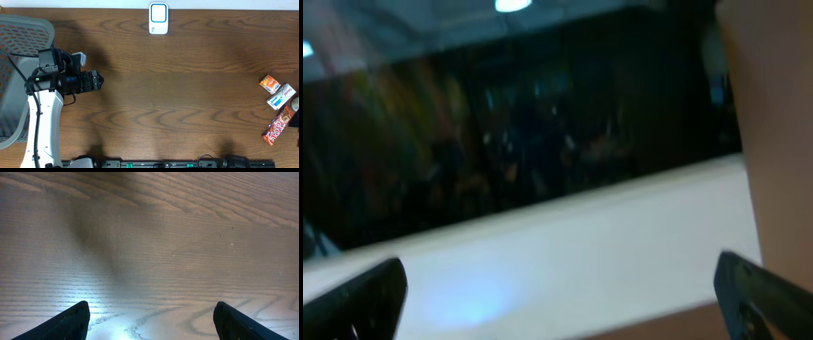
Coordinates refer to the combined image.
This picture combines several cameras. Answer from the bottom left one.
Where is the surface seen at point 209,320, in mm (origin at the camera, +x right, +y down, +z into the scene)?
(123, 135, 319)

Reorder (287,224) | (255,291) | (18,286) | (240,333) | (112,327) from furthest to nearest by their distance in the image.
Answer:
(287,224) > (255,291) > (112,327) > (18,286) > (240,333)

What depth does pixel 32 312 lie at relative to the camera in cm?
21.3

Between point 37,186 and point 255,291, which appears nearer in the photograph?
point 37,186

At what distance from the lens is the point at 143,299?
267 millimetres

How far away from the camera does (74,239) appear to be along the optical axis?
226 millimetres

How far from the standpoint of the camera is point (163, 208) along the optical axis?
0.890 feet

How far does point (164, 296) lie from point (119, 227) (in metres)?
0.15

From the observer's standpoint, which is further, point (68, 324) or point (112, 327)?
point (112, 327)

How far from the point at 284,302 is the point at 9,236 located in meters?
0.60

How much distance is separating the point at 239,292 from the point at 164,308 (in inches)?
7.42

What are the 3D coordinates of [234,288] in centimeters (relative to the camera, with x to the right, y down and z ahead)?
(18.8, 7.4, 33.8)

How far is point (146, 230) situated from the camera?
263 mm

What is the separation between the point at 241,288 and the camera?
34.5 centimetres

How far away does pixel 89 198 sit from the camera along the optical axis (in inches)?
9.09

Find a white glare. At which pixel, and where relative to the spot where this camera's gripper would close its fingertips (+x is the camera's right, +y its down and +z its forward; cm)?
(116, 328), offset (-5.6, 8.9, 15.9)

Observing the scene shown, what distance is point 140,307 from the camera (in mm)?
266

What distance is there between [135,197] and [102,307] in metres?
0.19
